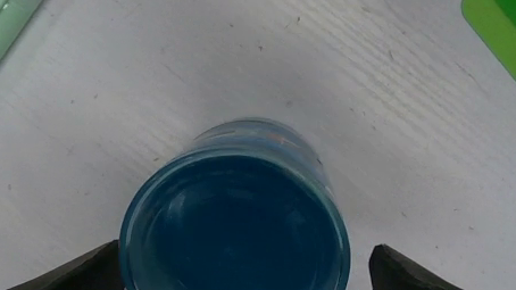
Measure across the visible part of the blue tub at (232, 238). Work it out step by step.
Real size: about 6.3 cm
Opposite edges: (125, 286), (335, 207)
Size in pixels = sqrt((335 - 125)^2 + (286 - 207)^2) = 224 px
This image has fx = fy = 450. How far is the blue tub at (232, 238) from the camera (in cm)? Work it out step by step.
Depth = focal length * real size / size in pixels = 450 * 6.3 / 224 = 12.7 cm
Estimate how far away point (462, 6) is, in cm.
16.2
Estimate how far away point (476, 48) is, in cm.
16.7
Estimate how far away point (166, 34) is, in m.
0.171
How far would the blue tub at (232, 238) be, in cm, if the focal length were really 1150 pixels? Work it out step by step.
Depth = focal length * real size / size in pixels = 1150 * 6.3 / 224 = 32.3 cm
